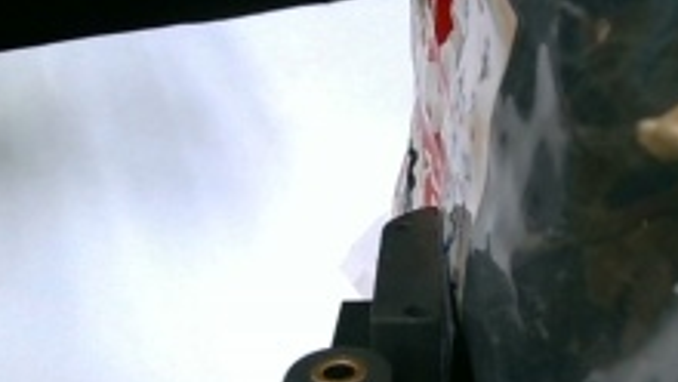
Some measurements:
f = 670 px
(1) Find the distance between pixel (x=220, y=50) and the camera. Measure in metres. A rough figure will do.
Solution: Approx. 0.61m.
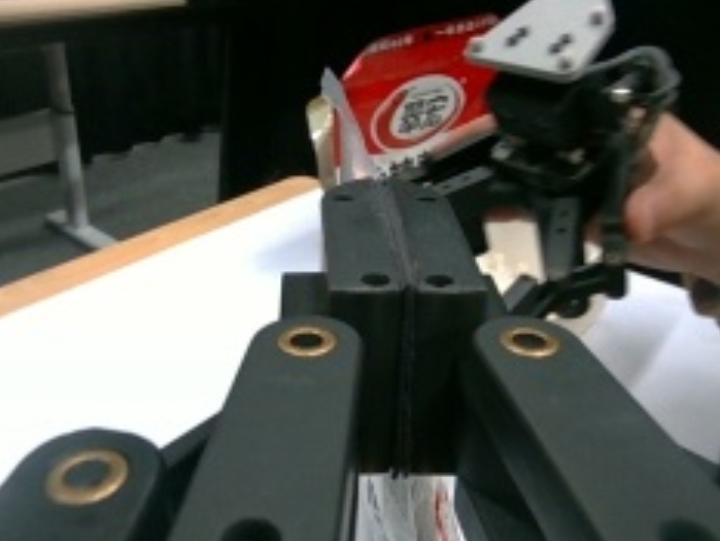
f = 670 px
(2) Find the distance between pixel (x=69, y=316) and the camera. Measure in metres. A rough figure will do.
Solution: Approx. 0.52m.
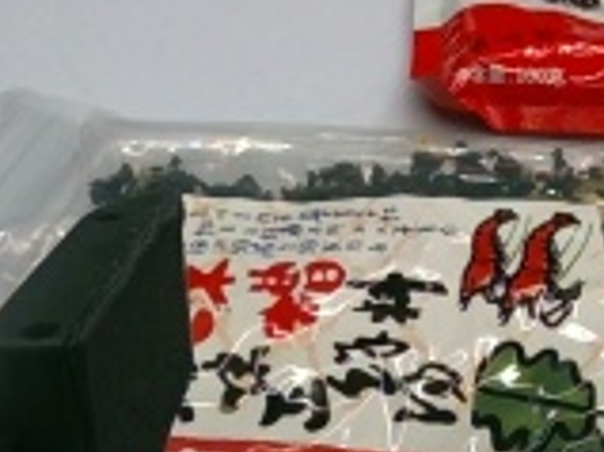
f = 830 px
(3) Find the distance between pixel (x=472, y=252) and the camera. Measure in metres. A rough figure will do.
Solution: Approx. 0.20m.
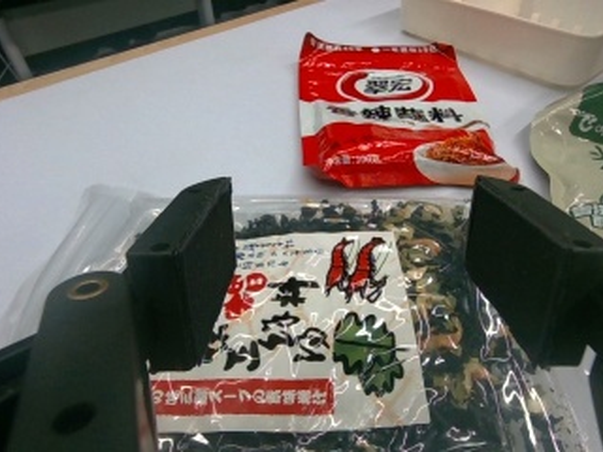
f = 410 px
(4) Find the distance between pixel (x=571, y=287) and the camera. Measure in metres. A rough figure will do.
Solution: Approx. 0.07m.
